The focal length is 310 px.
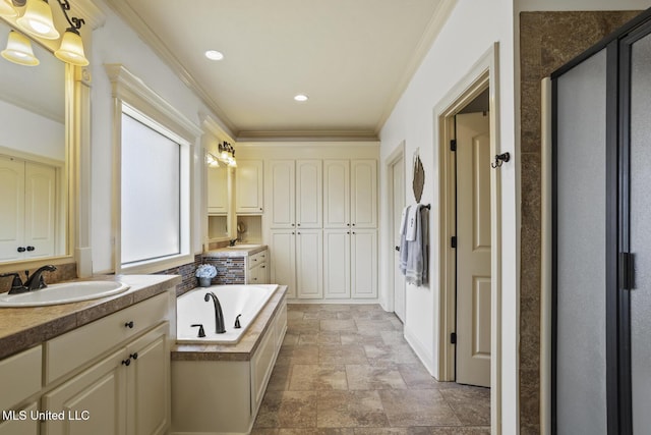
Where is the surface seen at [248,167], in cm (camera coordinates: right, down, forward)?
(-115, -74, 470)

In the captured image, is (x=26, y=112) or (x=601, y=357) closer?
(x=601, y=357)

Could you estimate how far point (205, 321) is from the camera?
2918 millimetres

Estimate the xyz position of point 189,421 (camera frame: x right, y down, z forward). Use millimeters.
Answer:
(-750, 1123, 1738)

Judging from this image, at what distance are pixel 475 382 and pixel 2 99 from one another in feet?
10.2

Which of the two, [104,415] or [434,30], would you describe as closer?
[104,415]

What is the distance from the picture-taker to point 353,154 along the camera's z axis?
15.3ft

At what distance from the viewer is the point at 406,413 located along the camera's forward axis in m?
1.96

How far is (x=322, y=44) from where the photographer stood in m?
2.50

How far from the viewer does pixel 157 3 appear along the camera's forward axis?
6.62 ft

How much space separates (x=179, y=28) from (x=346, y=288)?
3640 mm

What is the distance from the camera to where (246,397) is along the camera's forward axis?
1752 millimetres

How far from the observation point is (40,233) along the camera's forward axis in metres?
1.49

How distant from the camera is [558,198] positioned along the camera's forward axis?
4.36ft

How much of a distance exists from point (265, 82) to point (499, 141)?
2391 millimetres

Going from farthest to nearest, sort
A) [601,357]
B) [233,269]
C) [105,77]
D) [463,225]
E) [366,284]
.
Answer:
[366,284], [233,269], [463,225], [105,77], [601,357]

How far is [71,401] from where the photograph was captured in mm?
1033

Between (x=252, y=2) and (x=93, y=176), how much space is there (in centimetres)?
145

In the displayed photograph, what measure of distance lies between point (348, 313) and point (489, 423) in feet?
7.83

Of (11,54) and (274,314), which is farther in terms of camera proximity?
(274,314)

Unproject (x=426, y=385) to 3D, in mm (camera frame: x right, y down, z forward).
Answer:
(734, 1216, 2281)

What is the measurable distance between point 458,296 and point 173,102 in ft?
9.29

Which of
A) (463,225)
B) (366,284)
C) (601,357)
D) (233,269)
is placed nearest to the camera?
(601,357)
